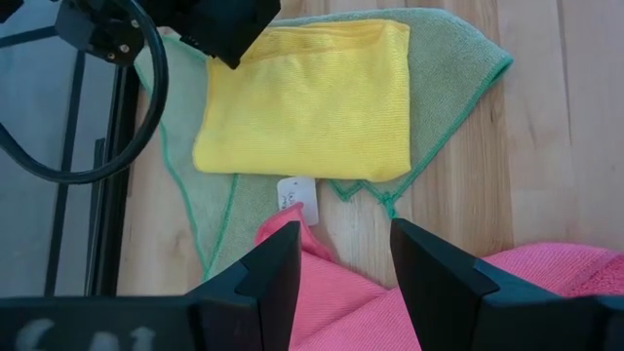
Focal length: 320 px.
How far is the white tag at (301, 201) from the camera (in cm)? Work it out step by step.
Actual size ≈ 3.5 cm
Endpoints: (279, 204), (316, 200)
Size in pixels = √((316 - 279)² + (204 - 200)²) = 37 px
Depth = focal length × actual size / size in pixels = 320 × 3.5 / 37 = 30.3 cm
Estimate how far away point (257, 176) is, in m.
0.319
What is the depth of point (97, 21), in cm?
19.9
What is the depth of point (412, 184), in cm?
27.6
